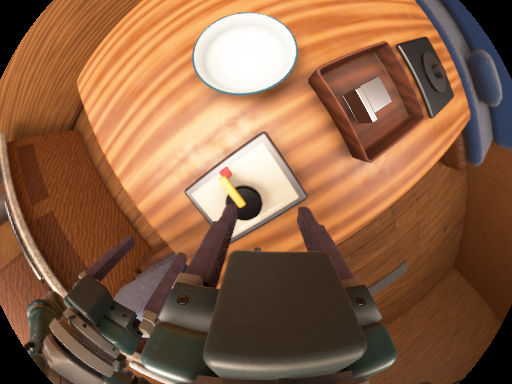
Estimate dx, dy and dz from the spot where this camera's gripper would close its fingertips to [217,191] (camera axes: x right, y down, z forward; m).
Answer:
(-0.073, -0.022, 0.095)

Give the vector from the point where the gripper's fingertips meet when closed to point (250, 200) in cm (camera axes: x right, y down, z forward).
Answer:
(-1.9, -0.9, 7.0)

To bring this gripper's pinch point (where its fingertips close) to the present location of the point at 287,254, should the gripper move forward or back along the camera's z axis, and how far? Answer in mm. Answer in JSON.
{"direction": "back", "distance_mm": 120}

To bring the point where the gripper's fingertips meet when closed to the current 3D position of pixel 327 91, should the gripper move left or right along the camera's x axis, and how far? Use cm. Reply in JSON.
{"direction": "right", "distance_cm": 8.7}

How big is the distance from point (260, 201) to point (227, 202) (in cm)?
4.7

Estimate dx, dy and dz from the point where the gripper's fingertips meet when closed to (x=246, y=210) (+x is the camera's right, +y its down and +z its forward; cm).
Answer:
(-2.5, 0.6, 7.5)

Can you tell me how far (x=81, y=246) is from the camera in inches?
25.16

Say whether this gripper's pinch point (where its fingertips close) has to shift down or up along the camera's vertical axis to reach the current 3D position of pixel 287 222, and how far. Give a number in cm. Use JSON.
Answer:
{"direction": "down", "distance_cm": 3.5}

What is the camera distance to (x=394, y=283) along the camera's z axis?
1.346m

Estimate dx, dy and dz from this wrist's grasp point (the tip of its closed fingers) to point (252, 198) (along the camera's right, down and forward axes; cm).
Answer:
(-1.7, -1.2, 6.8)

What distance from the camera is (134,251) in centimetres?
104.9

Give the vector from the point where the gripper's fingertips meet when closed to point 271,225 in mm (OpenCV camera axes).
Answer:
(17, 41, 139)

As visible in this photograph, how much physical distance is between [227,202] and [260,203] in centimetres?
4.7

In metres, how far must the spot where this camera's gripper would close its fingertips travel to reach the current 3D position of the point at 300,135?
0.154

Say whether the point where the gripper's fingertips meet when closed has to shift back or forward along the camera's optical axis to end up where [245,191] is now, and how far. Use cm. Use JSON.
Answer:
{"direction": "forward", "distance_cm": 6.6}

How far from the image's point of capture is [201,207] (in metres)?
0.273

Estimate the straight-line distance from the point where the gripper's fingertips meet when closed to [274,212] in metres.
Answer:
0.105

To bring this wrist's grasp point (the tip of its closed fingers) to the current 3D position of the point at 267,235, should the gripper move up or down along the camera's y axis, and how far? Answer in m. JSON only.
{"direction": "down", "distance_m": 0.062}

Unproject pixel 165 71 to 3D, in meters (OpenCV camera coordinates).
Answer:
(-0.166, -0.221, 0.221)

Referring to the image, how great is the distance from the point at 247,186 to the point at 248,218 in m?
0.048
